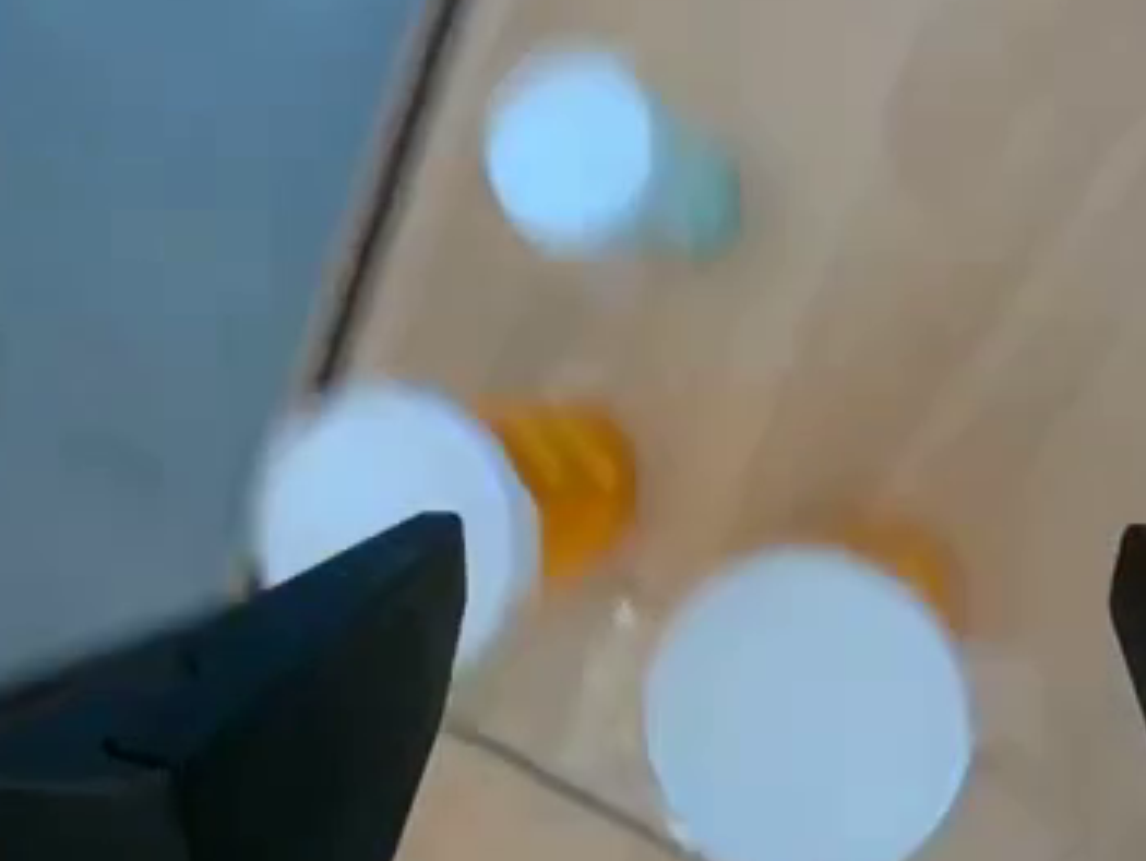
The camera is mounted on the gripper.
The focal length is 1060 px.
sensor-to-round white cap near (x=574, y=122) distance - 6 inches
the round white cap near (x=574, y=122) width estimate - 1 inch
